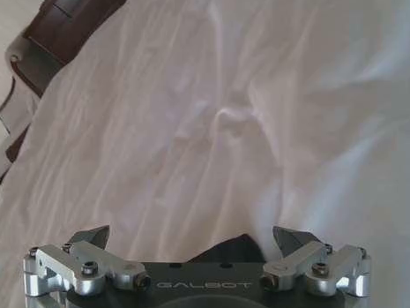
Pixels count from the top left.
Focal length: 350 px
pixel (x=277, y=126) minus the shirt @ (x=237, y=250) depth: 2.0 in.
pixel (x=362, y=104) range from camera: 10.8 in.
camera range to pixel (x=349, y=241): 9.0 in.
